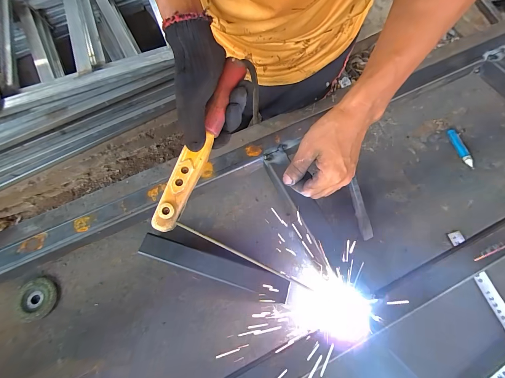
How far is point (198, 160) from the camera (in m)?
0.316
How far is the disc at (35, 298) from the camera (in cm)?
44.8
